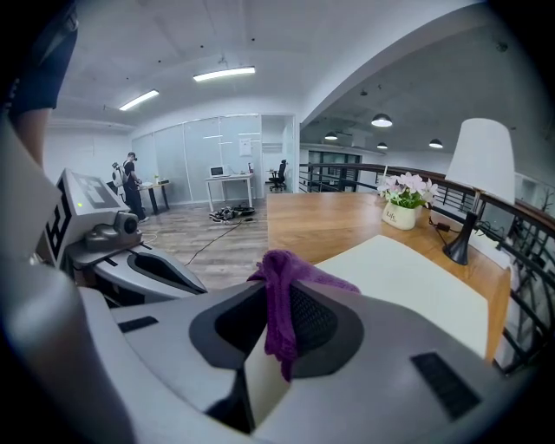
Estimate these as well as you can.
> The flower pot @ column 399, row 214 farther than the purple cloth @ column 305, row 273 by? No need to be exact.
25 centimeters.
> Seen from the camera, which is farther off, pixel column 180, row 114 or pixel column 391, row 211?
Pixel column 180, row 114.
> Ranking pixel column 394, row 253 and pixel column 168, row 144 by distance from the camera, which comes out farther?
Pixel column 168, row 144.
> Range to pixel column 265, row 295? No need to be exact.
9 centimeters.
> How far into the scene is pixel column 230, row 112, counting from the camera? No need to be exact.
268 centimeters.
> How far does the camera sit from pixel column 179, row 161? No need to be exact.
296 centimeters.
